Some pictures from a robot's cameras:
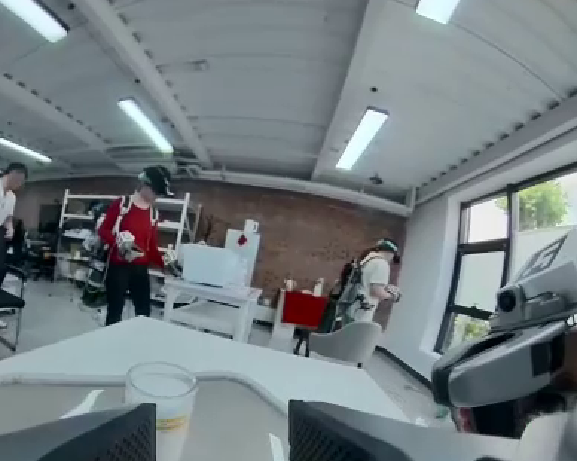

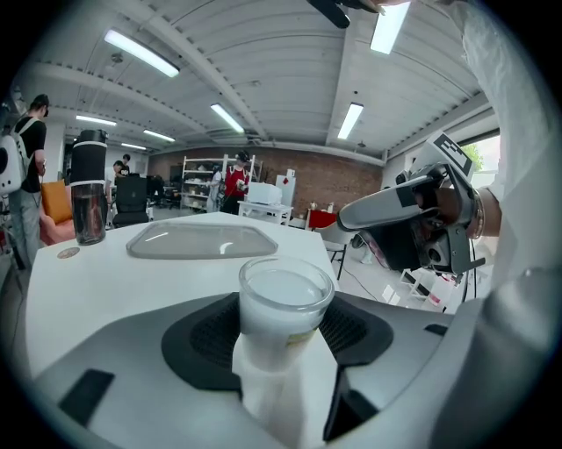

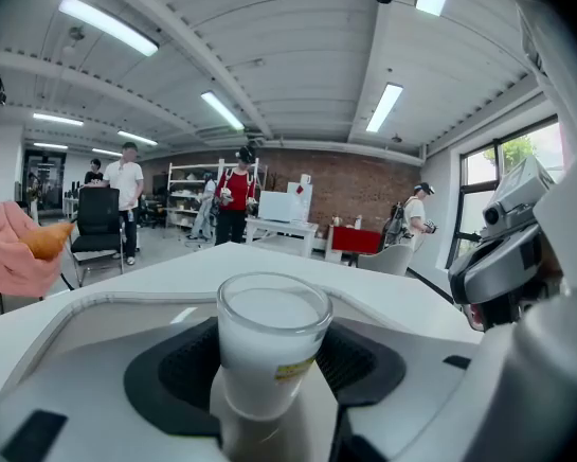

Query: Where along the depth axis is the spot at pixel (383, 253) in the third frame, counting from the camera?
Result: 1.17 meters
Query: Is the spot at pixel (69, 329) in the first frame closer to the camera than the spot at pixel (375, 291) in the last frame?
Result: no
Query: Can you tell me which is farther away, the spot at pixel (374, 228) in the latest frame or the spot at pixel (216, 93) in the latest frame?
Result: the spot at pixel (374, 228) in the latest frame
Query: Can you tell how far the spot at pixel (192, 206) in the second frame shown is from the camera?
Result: 4.10 meters
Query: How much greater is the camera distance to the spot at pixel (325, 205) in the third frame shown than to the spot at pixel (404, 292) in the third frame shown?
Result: 3.57 meters
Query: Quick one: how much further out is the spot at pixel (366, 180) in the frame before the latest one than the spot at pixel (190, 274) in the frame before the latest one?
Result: 3.35 meters
